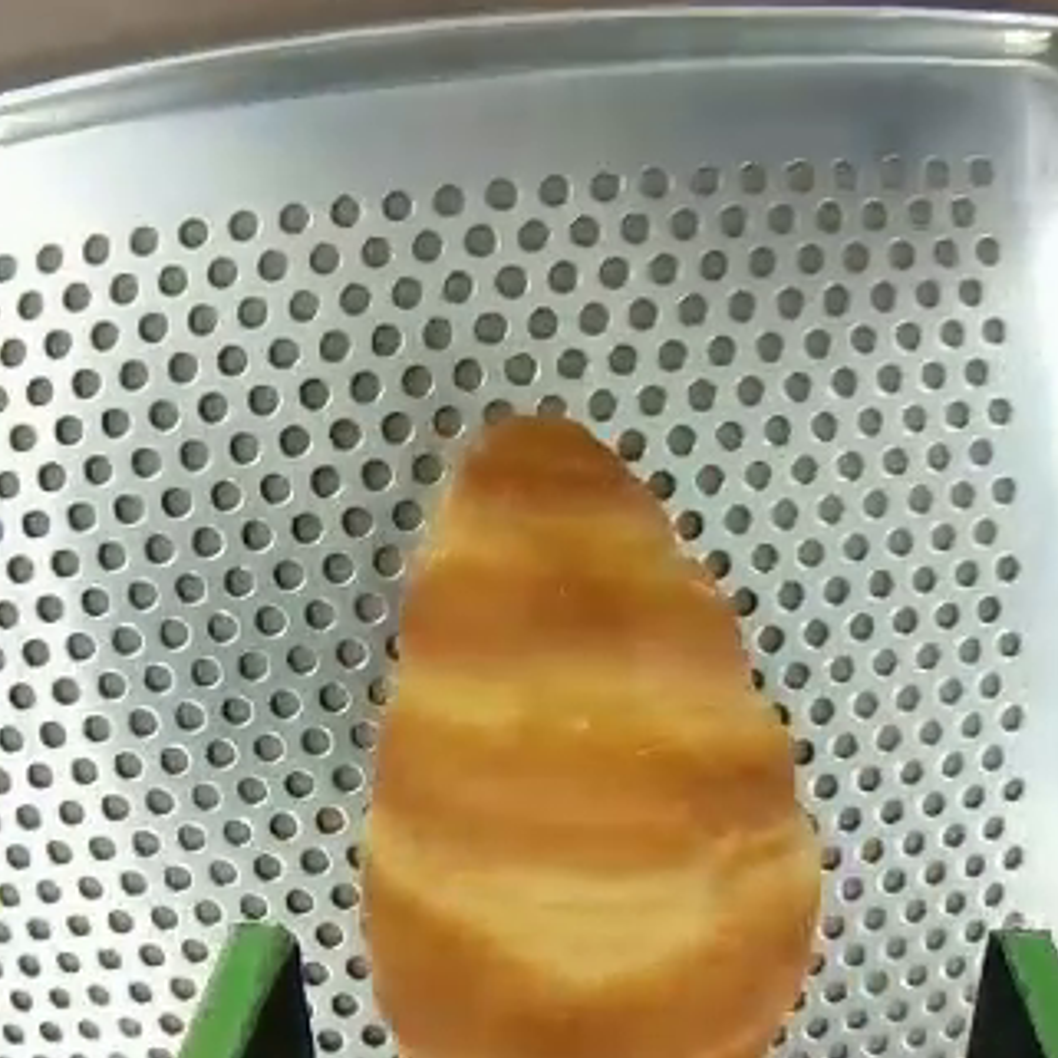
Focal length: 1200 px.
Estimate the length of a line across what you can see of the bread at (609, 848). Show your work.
True span ≈ 6.6 cm
Opposite edges: (360, 848), (819, 848)
Span in the image = 819 − 360 = 459 px
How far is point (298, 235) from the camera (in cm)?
17.4
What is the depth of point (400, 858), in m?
0.160
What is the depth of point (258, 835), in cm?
19.2
